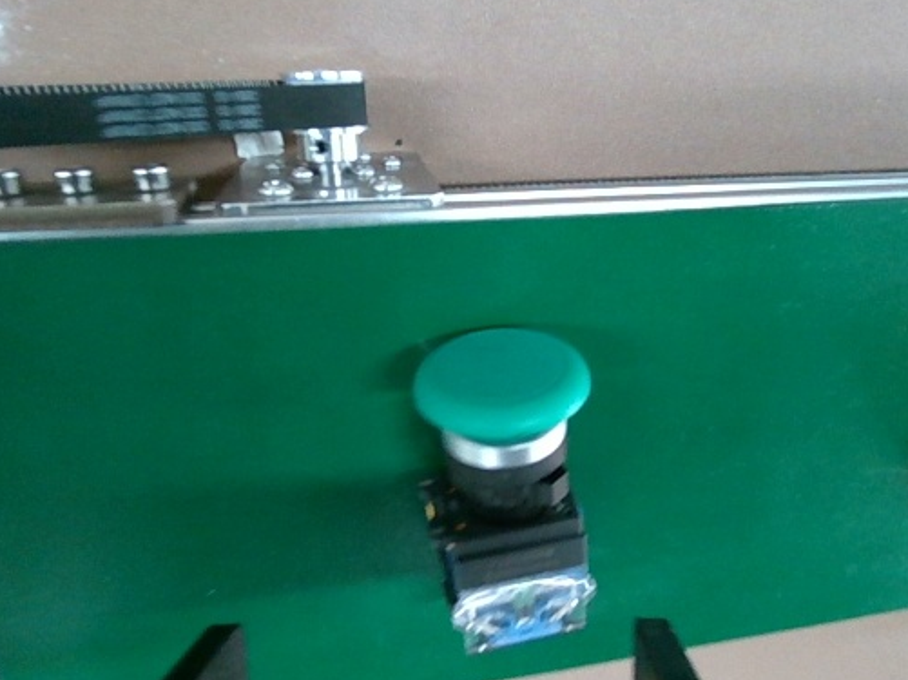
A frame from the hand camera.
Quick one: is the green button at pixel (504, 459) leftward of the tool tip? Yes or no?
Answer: No
